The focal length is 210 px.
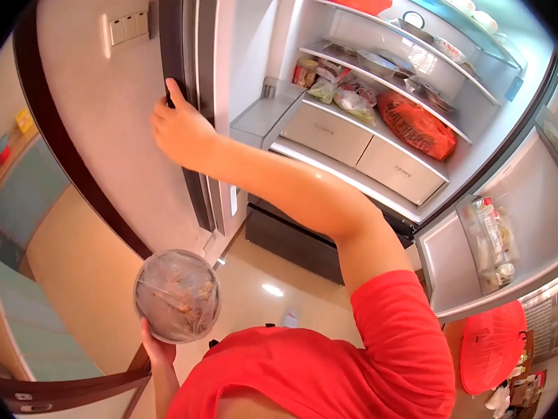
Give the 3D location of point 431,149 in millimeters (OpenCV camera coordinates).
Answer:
(538, -221, 595)

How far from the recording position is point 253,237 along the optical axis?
1371mm

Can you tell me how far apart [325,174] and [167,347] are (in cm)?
46.4

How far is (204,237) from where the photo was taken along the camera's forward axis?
0.942 metres

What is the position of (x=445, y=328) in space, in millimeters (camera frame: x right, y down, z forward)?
(669, 459, 552)

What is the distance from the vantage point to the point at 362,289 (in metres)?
0.203

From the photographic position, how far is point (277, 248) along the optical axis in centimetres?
135.2

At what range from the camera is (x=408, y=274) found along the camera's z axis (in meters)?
0.187

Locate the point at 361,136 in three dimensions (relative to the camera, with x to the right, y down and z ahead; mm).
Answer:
(293, -266, 695)

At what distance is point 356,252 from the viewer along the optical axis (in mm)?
219

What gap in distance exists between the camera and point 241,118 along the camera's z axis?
1.580 ft

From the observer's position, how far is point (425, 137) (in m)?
0.578

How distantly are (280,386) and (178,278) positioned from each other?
31.3 cm

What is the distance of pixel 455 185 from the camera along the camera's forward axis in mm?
578
